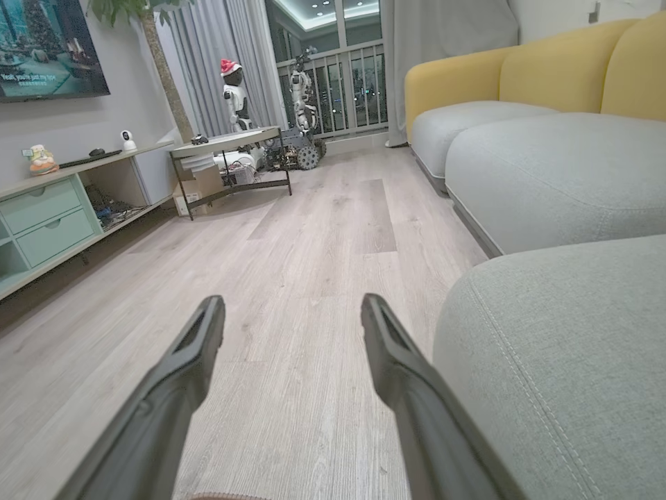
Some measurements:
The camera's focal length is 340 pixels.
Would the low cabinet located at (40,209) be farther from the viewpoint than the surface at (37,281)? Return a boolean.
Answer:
false
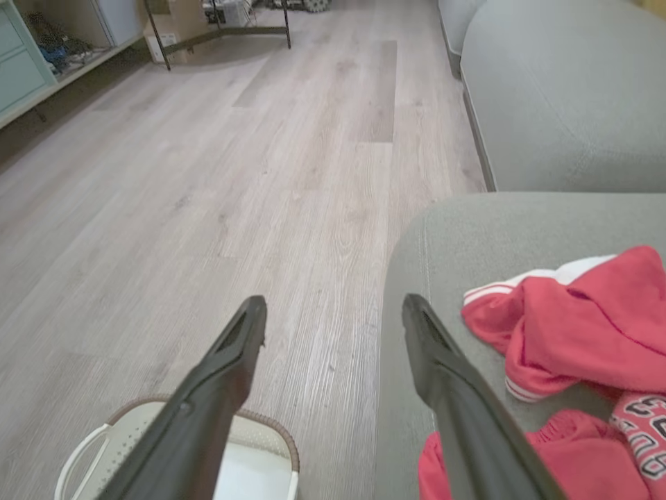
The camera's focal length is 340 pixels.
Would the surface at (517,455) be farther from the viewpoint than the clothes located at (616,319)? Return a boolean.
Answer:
false
